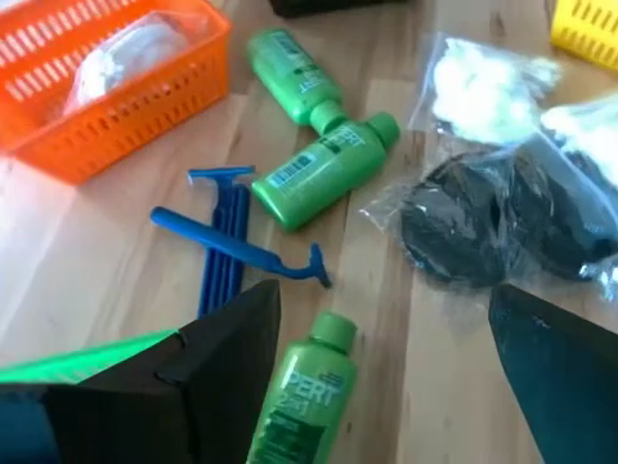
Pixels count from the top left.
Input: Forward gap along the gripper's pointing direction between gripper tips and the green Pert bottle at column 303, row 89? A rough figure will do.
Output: That'd be 0.20 m.
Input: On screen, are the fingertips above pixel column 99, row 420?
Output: Yes.
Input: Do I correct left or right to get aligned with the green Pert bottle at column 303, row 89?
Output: Left, no doubt.
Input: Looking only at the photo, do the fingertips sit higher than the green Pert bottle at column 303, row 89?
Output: No.
